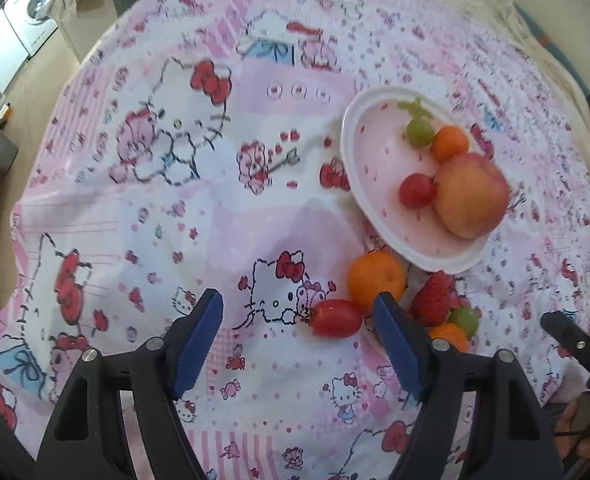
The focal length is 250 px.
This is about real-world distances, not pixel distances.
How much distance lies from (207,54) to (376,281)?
240 millimetres

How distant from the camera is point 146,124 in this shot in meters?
0.165

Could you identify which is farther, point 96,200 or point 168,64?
point 168,64

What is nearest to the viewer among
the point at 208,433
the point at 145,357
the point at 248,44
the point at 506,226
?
the point at 145,357

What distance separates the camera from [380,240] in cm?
19.4

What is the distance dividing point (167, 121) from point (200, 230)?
0.104m

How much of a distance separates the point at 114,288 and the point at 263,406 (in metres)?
0.126

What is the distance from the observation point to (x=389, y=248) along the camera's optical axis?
190mm

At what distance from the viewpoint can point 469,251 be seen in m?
0.198

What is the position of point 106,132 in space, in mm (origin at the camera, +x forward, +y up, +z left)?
(156, 92, 167)

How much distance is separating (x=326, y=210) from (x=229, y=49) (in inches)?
7.14

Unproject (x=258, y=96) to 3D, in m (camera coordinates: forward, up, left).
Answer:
(0.189, 0.124, 0.032)

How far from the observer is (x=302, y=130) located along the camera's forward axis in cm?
19.4

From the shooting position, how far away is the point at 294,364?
156mm

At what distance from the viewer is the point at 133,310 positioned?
0.130 meters

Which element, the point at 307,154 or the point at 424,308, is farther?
the point at 307,154

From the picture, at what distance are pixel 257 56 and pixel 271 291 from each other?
0.686ft

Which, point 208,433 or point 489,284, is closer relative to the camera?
point 208,433

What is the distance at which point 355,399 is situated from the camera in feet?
0.479

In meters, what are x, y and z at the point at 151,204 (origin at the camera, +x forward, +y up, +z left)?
(0.149, 0.024, 0.099)

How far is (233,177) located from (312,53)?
0.158 meters

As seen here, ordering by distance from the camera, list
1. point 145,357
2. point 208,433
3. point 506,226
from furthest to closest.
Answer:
point 506,226 > point 208,433 > point 145,357

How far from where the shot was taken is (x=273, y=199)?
17.9 cm
